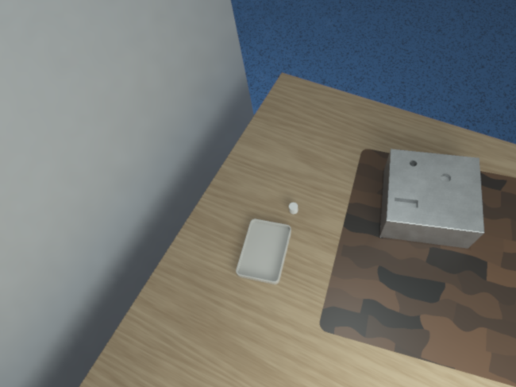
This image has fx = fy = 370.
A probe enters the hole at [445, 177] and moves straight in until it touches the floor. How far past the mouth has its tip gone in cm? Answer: 0.9 cm
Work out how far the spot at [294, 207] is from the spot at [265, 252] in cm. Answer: 9.9 cm
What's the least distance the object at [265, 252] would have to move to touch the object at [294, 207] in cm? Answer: 3.0 cm
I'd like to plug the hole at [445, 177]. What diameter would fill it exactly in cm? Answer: 1.7 cm
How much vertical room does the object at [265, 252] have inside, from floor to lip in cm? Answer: 1.1 cm
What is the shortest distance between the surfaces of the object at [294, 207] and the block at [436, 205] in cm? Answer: 15.5 cm
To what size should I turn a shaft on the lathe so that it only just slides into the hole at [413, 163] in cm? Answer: 1.3 cm
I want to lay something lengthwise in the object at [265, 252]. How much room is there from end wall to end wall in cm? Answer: 10.6 cm
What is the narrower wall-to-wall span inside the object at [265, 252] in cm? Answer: 7.3 cm
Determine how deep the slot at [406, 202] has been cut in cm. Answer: 1.2 cm
